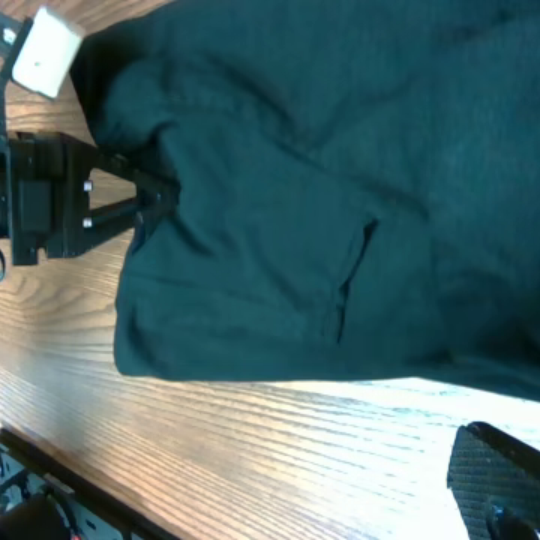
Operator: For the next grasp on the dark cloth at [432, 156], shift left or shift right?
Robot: right
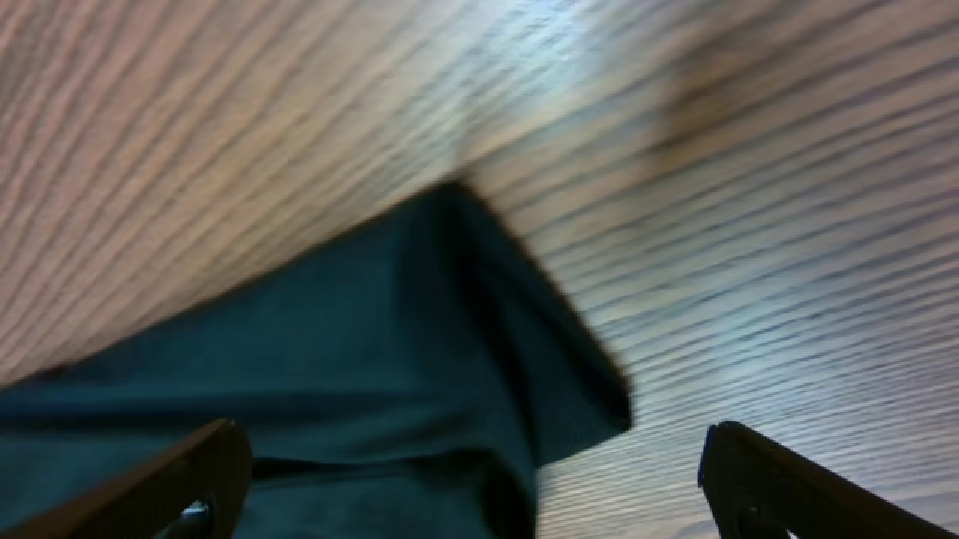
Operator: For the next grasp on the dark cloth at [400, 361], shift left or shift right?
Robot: left
